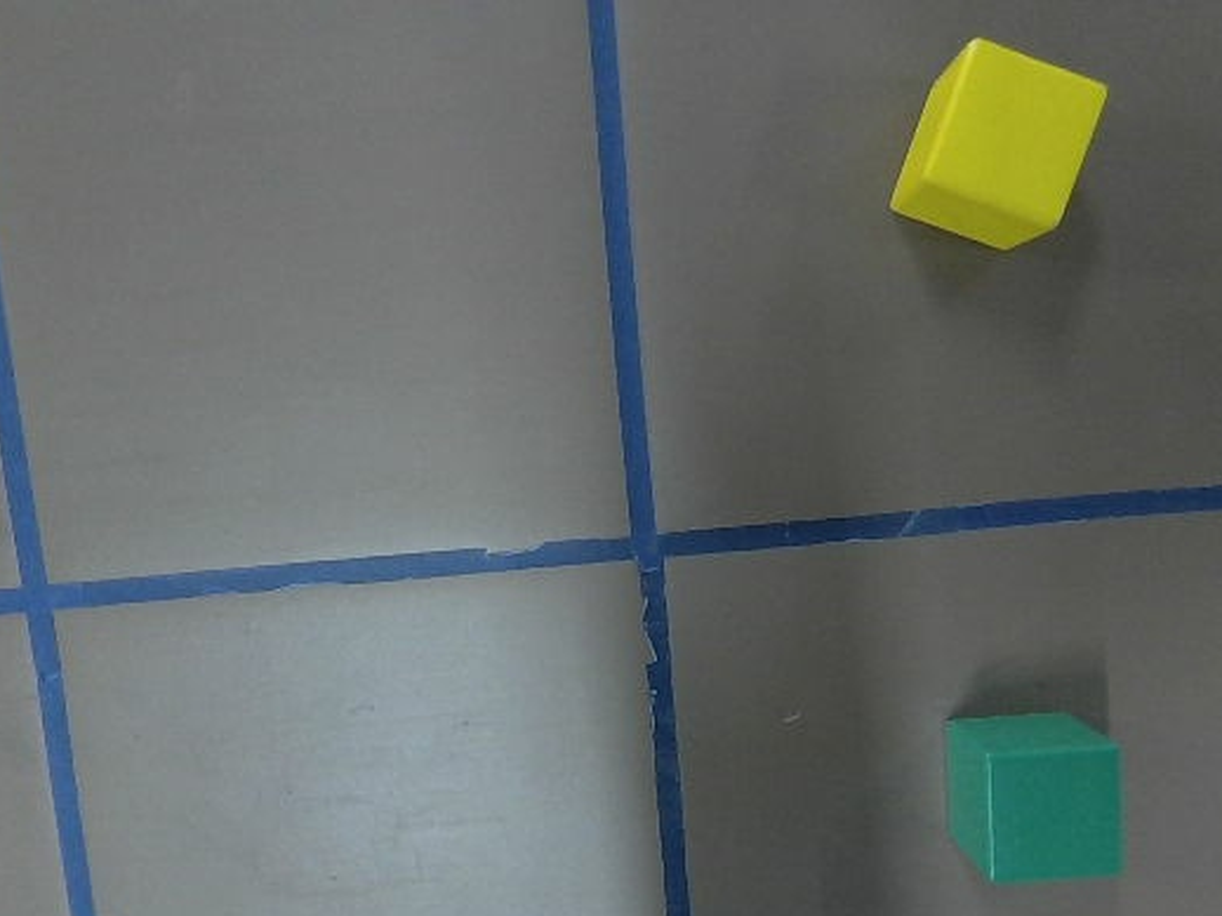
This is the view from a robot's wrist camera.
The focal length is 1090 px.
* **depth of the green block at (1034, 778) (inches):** 15.3
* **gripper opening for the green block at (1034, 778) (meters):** 0.065
